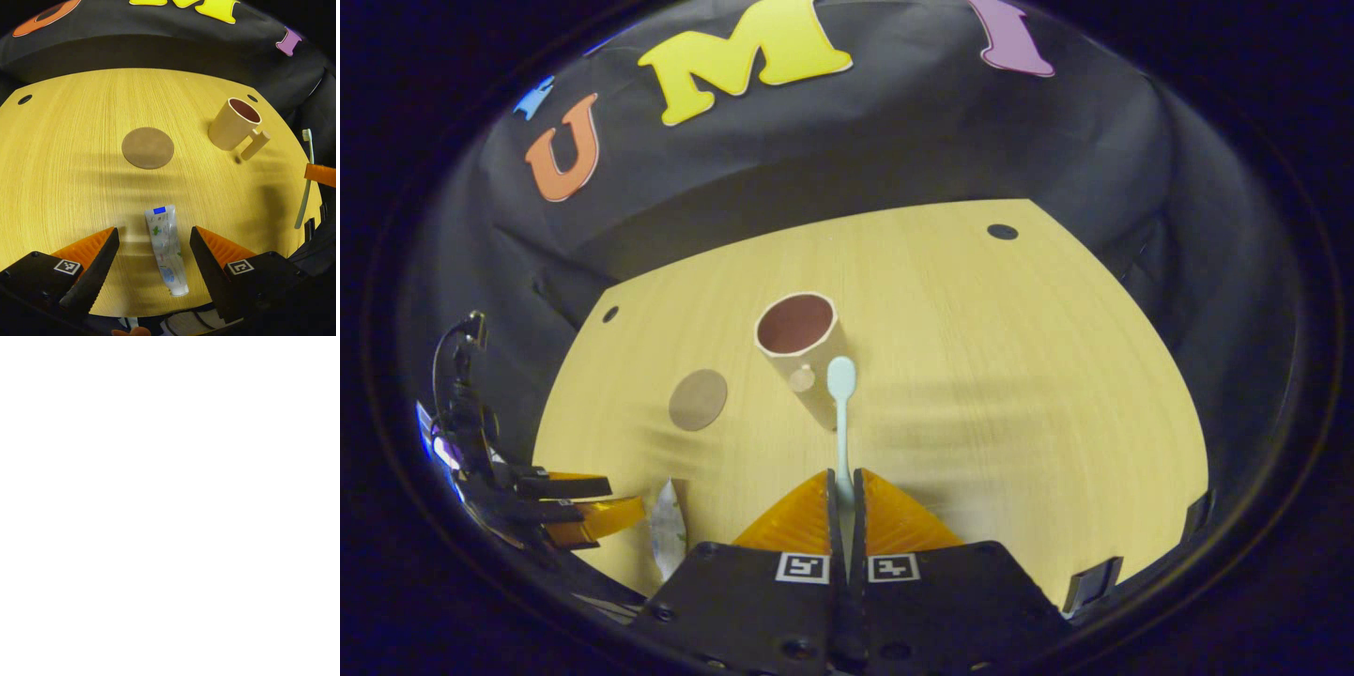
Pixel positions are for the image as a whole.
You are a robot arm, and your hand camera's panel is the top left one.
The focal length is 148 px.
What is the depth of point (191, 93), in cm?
36.6
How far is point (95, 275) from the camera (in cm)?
7.1
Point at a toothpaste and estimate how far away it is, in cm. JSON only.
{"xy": [165, 249], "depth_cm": 16.9}
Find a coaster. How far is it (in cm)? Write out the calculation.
Pixel: (148, 148)
Edge pixels: (121, 148), (174, 148)
Span in pixels = 174 - 121 = 53 px
True span ≈ 8.9 cm
Depth = focal length * true span / span in pixels = 148 * 8.9 / 53 = 24.9 cm
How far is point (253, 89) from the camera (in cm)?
47.3
